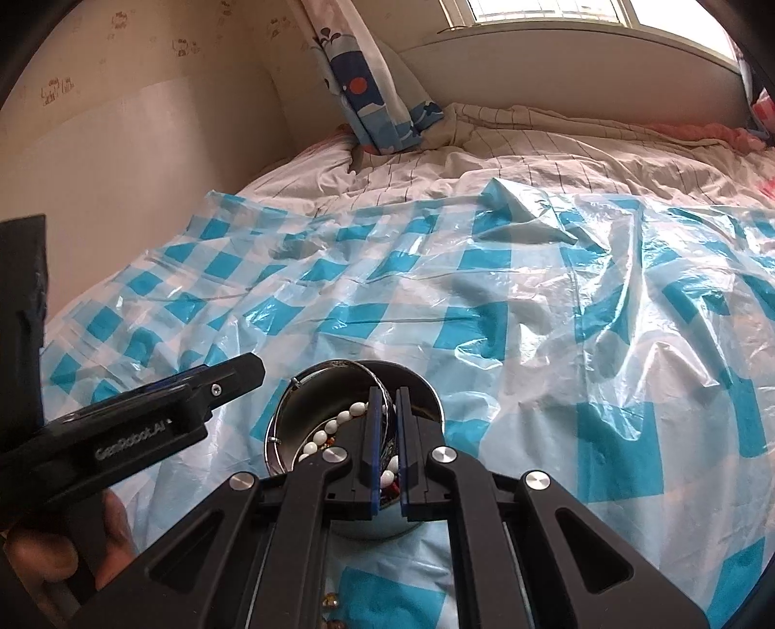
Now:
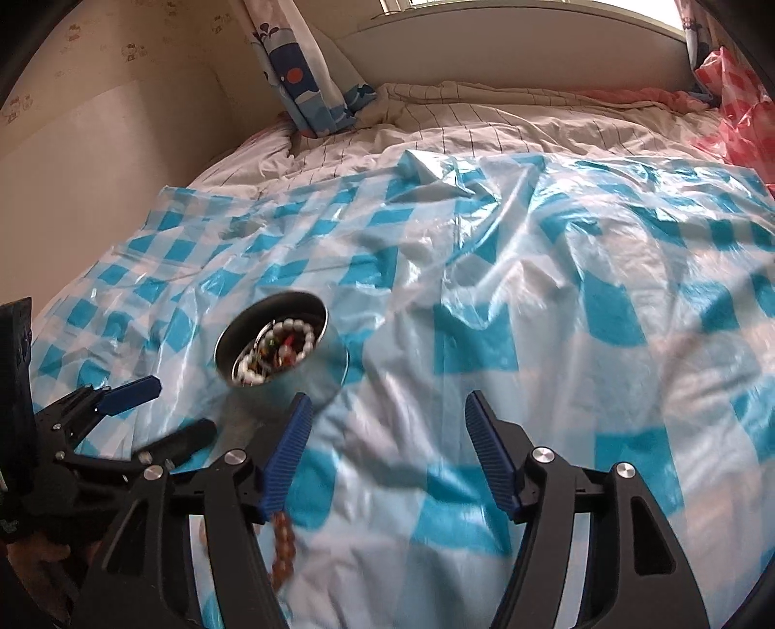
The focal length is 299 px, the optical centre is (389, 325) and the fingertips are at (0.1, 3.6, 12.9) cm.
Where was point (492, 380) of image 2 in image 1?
[643, 510]
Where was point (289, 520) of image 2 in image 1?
out of view
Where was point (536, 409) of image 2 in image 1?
[678, 541]
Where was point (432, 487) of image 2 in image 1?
out of view
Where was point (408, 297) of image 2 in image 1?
[530, 380]
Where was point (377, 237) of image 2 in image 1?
[476, 286]
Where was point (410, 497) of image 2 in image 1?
out of view
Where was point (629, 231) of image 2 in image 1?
[749, 309]
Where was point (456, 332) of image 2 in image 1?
[604, 443]
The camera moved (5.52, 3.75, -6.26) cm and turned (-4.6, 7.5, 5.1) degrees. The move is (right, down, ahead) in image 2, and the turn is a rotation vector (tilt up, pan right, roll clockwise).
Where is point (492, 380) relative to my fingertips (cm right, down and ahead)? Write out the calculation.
In image 1: (643, 510)
Lens distortion: too large to triangulate
Estimated depth ≈ 16.9 cm
Right of the camera ≈ 6.2 cm
Down from the camera ≈ 3.3 cm
From the fingertips = (right, down, depth) − fingertips = (6.2, 3.3, 16.9) − (0.1, 3.6, 12.9) = (6.1, -0.3, 4.0) cm
Would closing now pinch that exact spot? no
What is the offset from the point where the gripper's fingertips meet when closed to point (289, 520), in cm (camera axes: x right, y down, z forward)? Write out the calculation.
In image 1: out of view, so can't triangulate
Estimated depth ≈ 14.5 cm
Right of the camera ≈ -6.1 cm
Down from the camera ≈ 11.9 cm
From the fingertips = (right, down, depth) − fingertips = (-6.1, 11.9, 14.5) − (0.1, 3.6, 12.9) = (-6.2, 8.3, 1.6) cm
Would closing now pinch that exact spot? no
